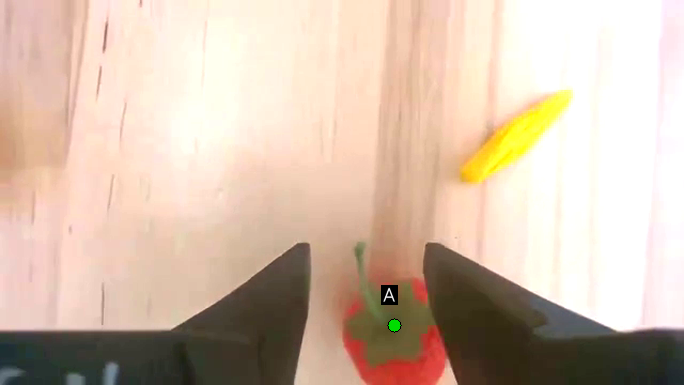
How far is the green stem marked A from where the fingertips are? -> 0.034 metres
